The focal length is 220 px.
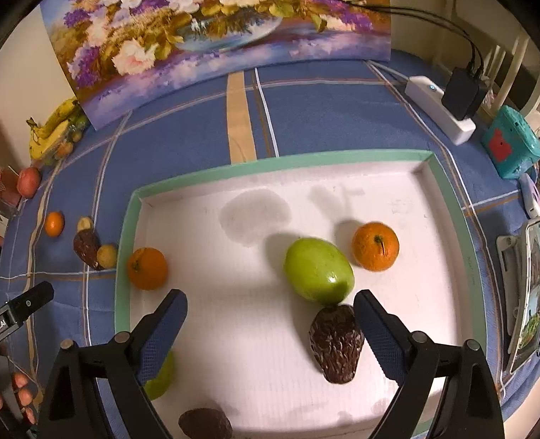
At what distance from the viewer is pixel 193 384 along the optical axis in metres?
0.128

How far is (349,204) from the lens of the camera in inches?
6.92

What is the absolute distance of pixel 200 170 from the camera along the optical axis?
209 mm

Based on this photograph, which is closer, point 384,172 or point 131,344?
point 131,344

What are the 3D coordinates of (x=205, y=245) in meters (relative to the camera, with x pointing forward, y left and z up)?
(0.176, 0.054, -0.021)

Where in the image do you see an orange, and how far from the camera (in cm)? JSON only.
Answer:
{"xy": [146, 268], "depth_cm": 14.5}

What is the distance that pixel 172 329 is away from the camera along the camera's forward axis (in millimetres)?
84

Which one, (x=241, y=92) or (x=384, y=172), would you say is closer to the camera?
(x=384, y=172)

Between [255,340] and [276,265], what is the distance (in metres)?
0.059

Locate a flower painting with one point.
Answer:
[212, 33]

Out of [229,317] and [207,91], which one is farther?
[207,91]

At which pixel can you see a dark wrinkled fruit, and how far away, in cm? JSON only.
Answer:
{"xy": [336, 342], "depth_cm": 10.8}

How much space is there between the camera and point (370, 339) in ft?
0.266

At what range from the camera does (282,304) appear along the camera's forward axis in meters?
0.149

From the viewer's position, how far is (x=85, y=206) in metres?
0.224

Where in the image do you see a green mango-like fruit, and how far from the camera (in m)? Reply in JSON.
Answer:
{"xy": [318, 270], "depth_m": 0.124}

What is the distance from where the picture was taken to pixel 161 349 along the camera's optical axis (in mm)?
71

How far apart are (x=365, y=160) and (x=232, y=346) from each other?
0.609 ft

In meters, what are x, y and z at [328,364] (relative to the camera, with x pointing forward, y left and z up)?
(0.108, -0.036, -0.088)

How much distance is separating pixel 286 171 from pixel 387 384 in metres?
0.193

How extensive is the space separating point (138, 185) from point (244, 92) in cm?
18.0
